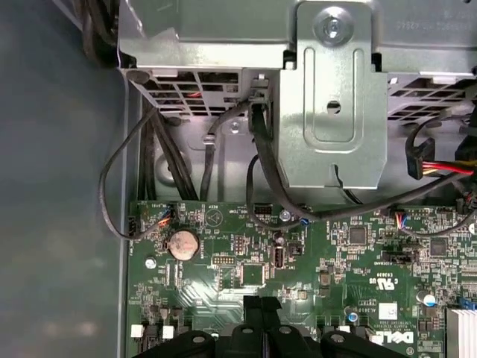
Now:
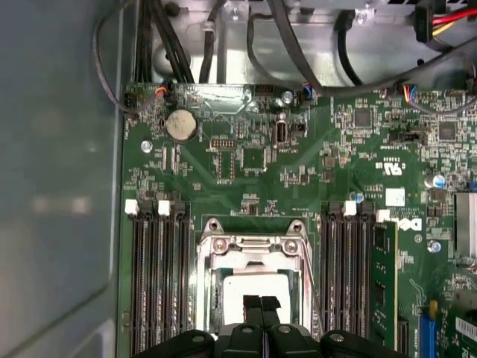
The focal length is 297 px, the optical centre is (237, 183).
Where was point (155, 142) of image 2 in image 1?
[159, 259]
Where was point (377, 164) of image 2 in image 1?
[371, 279]
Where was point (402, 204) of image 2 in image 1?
[395, 318]
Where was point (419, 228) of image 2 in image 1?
[411, 341]
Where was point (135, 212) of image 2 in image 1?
[140, 335]
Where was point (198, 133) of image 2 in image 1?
[200, 250]
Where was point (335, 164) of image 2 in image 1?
[330, 280]
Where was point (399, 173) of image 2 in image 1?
[392, 288]
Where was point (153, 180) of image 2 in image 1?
[157, 296]
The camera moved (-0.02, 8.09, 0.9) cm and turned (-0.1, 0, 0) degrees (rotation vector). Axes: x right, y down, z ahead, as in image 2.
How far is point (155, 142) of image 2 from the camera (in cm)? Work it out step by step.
Match in image 1: (159, 259)
Lens distortion: small
With the camera's turn undone = (159, 259) rotated by (0.1, 0, 0) degrees = (159, 258)
Parallax in y = 258 - 142 = 116 px
Pixels from centre = 258 - 183 = 75 px
Depth = (focal length · move down - pixels from centre · move ahead) / parallax = (297 · 8.09 - 75 · 0.9) / 116 = (2402.73 - 67.5) / 116 = 2335.23 / 116 = 20.1 cm
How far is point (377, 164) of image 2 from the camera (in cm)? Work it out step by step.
Match in image 1: (371, 279)
Lens distortion: small
With the camera's turn undone = (371, 279) rotated by (0.1, 0, 0) degrees = (371, 278)
Parallax in y = 278 - 164 = 114 px
Pixels from centre = 278 - 183 = 95 px
Depth = (focal length · move down - pixels from centre · move ahead) / parallax = (297 · 8.09 - 95 · 0.9) / 114 = (2402.73 - 85.5) / 114 = 2317.23 / 114 = 20.3 cm
